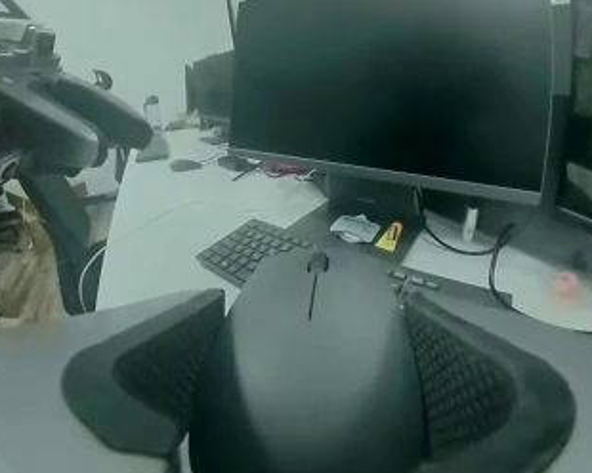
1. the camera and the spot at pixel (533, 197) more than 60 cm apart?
nope
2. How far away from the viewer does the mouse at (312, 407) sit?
7.3 cm
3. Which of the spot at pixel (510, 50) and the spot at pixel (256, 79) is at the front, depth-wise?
the spot at pixel (510, 50)
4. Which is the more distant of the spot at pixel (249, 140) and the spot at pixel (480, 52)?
the spot at pixel (249, 140)
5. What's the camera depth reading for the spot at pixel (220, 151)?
115.1 cm
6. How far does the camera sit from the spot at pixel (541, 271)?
35.4 cm
